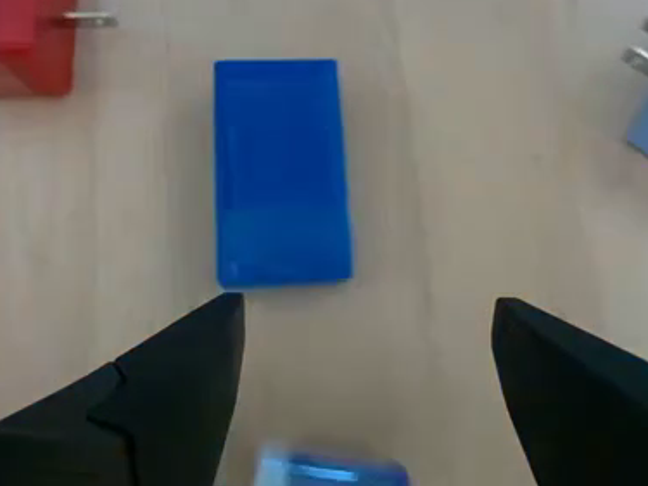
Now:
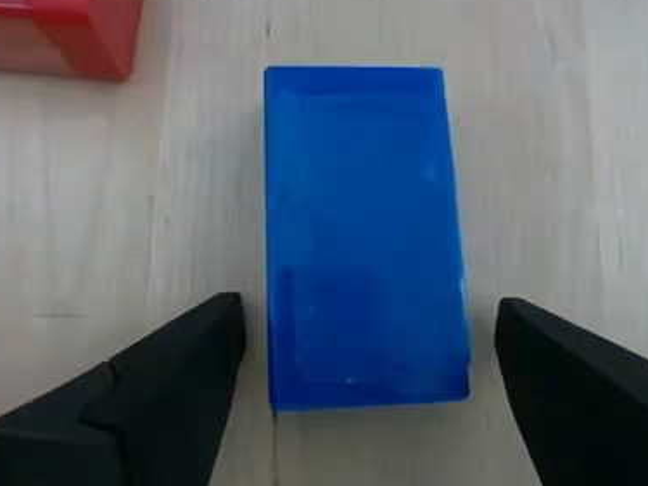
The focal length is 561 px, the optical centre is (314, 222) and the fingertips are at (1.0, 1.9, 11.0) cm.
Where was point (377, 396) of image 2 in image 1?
[293, 280]
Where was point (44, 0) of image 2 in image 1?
[3, 43]
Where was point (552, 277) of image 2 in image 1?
[394, 200]
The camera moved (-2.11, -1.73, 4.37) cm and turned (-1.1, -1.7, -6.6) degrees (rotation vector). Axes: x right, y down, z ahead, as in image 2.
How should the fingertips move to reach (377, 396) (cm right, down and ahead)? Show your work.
Same point in image 1: (293, 280)
Lens distortion: small
With the camera's turn undone = (293, 280) rotated by (1.1, 1.7, 6.6) degrees = (304, 267)
Shift in y = 267 - 396 = -129 px
Pixels from centre = 267 - 222 = 45 px
Depth = (focal length · move down - pixels from centre · move ahead) / shift = (561 · (-1.73) - 45 · 4.37) / (-129) = (-970.53 - 196.65) / (-129) = -1167.18 / (-129) = 9.0 cm
Right of the camera = (x - centre x) · depth / focal length = (377 - 314) · 9.0 / 561 = 1.0 cm
Down from the camera = (y - centre y) · depth / focal length = (396 - 222) · 9.0 / 561 = 2.8 cm
From the fingertips = (right, down, depth) - fingertips = (1.0, 2.8, 9.0) - (1.0, 1.9, 11.0) = (0.0, 0.9, -2.0) cm
Between the fingers? yes
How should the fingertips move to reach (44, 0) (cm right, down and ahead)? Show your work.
Same point in image 1: (3, 43)
Lens distortion: small
With the camera's turn undone = (3, 43) rotated by (1.1, 1.7, 6.6) degrees = (45, 0)
Shift in x = 45 - 44 = 1 px, too small to triangulate
Estimated depth ≈ 9.4 cm
Right of the camera = (x - centre x) · depth / focal length = (44 - 314) · 9.4 / 561 = -4.5 cm
Down from the camera = (y - centre y) · depth / focal length = (0 - 222) · 9.4 / 561 = -3.7 cm
From the fingertips = (right, down, depth) - fingertips = (-4.5, -3.7, 9.4) - (1.0, 1.9, 11.0) = (-5.5, -5.6, -1.6) cm
Between the fingers? no
